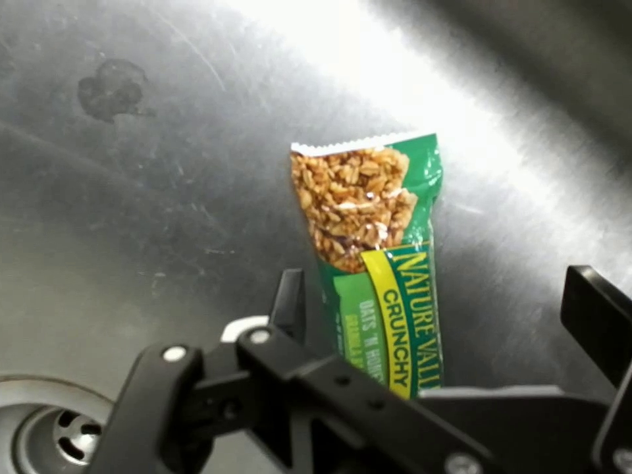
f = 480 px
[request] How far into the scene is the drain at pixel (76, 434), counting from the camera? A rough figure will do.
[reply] About 26cm from the camera.
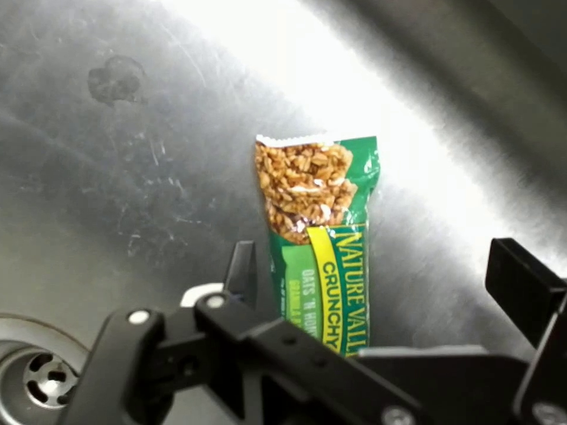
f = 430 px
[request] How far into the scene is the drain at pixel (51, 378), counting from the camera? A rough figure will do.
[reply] About 26cm from the camera.
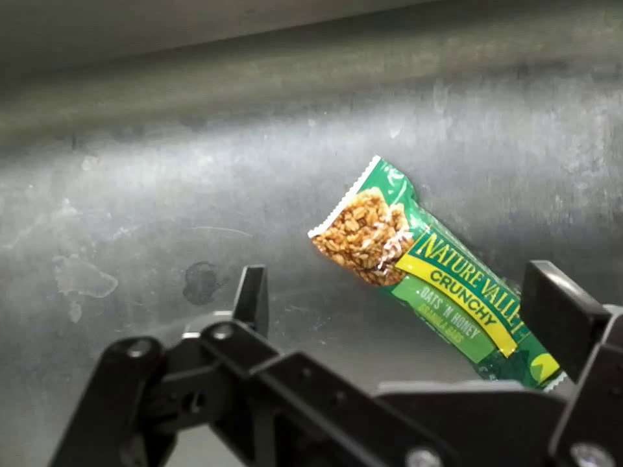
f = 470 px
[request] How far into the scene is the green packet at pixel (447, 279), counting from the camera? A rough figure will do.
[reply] About 22cm from the camera.
